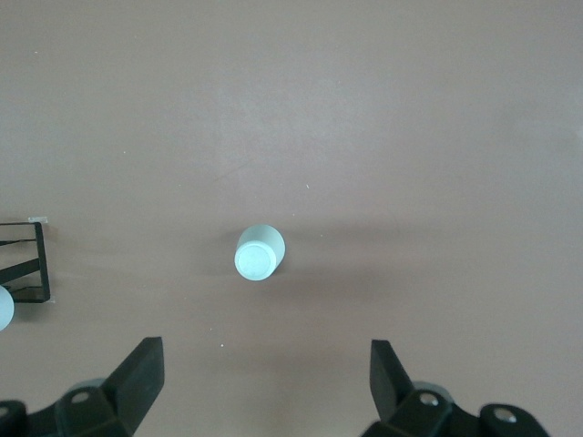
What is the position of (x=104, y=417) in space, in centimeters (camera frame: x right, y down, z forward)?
(-5.4, 5.6, 9.9)

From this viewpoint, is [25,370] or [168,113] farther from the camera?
[25,370]

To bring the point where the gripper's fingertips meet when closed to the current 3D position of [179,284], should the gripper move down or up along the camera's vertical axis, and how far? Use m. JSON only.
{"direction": "down", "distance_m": 0.045}

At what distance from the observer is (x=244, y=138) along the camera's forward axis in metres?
0.536

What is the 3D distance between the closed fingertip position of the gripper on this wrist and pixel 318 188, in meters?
0.400

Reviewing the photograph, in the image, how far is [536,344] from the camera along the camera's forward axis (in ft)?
1.899

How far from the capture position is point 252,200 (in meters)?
0.550

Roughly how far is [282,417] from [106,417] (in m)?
0.578

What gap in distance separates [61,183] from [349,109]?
462 millimetres

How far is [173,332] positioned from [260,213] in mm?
249

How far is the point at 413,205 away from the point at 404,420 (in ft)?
1.589

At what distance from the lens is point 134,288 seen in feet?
1.877

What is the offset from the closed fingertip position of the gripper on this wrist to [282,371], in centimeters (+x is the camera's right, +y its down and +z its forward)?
(-0.8, 19.6, 42.6)

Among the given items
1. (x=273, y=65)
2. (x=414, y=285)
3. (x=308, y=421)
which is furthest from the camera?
(x=308, y=421)

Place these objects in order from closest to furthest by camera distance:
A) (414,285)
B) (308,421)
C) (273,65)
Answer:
(273,65) → (414,285) → (308,421)

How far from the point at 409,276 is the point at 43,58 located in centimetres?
65.2

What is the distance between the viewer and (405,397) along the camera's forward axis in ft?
0.362

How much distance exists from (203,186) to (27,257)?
31.1 cm

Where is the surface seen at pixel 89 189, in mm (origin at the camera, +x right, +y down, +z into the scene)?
(-321, -47, 550)

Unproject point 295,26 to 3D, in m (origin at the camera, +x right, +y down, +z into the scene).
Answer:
(0.003, -0.282, 0.512)

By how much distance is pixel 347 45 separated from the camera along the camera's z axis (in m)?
0.515

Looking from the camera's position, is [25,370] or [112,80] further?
[25,370]

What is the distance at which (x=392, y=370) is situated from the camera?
121 millimetres

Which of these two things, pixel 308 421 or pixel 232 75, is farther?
pixel 308 421

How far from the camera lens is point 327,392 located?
59.5cm

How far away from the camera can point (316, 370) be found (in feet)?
1.934

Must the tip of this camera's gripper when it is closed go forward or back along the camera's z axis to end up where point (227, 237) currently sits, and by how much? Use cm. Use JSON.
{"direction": "forward", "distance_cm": 39.5}
